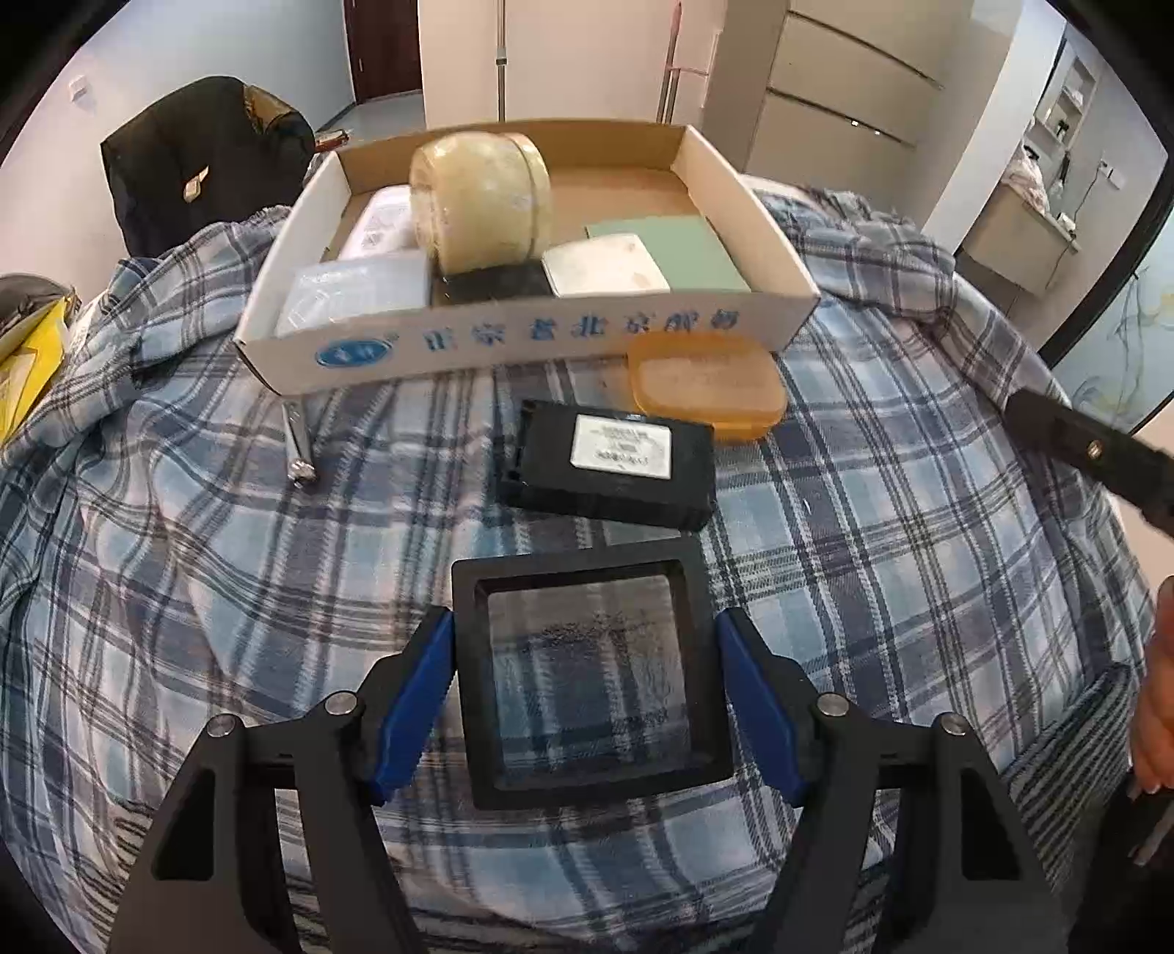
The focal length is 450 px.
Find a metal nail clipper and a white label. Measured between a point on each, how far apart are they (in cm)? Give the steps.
Metal nail clipper: at (296, 439), depth ≈ 15.2 cm
White label: at (624, 447), depth ≈ 14.4 cm
Gap in the image plane ≈ 12.8 cm
Depth gap = 15.2 − 14.4 = 0.8 cm
Distance = √(gap in the image plane² + depth gap²) = √(12.8² + 0.8²) = 12.8 cm
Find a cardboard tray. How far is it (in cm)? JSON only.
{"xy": [513, 338], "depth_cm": 16.2}
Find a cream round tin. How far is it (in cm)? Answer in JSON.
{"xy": [478, 197], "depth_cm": 14.0}
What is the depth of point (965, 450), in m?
0.184
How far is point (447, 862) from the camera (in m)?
0.089
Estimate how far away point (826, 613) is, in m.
0.142
